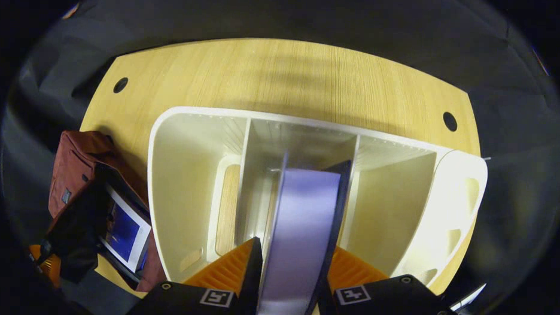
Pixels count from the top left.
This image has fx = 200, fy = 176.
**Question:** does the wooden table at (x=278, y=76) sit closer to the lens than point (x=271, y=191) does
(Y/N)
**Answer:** N

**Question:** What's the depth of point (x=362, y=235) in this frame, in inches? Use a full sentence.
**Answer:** Point (x=362, y=235) sits 9.4 in from the camera.

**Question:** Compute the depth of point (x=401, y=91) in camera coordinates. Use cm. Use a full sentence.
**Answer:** Point (x=401, y=91) is at a depth of 33.8 cm.

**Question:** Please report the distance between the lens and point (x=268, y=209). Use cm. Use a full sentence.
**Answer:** Point (x=268, y=209) appears at a camera distance of 29.1 cm.

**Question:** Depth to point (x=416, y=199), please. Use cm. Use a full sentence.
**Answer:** Looking through the camera, point (x=416, y=199) is about 14.3 cm away.

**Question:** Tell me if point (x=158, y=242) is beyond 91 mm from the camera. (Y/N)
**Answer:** Y

